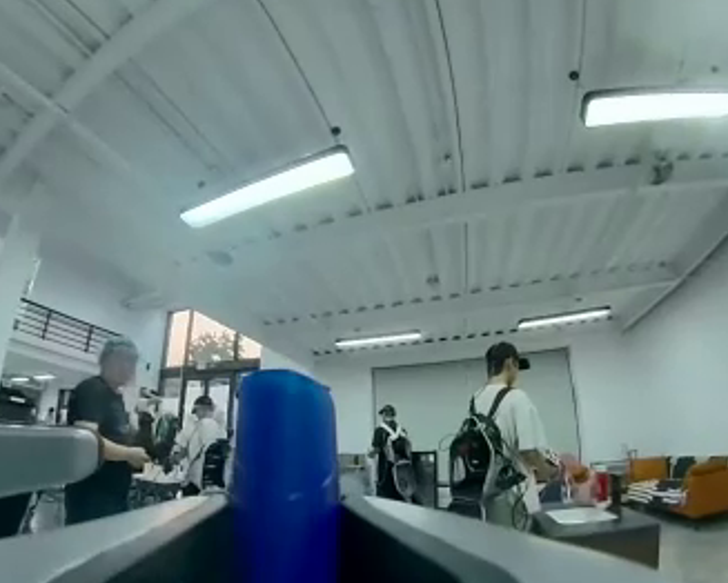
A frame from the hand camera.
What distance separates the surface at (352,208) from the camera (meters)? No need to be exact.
Around 2.75 meters.

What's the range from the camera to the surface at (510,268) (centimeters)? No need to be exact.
Depth: 383 centimeters.

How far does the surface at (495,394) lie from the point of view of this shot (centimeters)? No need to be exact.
It's roughly 177 centimeters from the lens.

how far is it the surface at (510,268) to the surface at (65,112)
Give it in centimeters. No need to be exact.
~418 centimeters

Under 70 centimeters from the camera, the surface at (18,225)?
no

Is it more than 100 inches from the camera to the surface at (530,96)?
no

